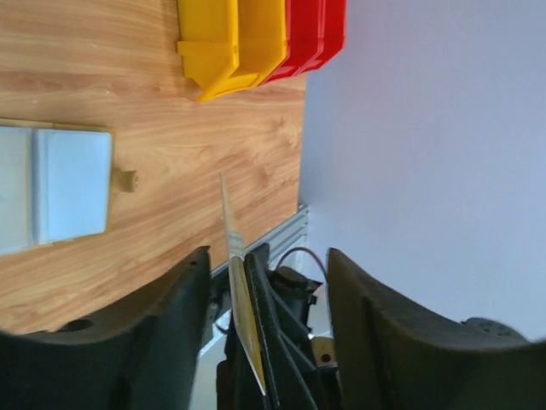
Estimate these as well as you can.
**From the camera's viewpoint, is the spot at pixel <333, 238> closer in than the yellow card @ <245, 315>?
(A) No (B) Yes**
(A)

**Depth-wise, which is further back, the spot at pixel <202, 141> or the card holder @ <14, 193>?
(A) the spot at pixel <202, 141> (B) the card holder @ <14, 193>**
(A)

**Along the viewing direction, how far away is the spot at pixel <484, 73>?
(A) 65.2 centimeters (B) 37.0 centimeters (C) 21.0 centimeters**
(A)

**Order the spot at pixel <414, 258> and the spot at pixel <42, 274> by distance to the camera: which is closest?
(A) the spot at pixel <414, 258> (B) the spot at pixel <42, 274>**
(B)

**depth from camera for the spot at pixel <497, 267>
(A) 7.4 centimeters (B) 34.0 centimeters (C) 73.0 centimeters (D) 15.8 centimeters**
(C)

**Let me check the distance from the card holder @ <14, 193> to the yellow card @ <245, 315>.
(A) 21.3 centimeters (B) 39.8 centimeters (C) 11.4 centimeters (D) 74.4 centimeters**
(A)

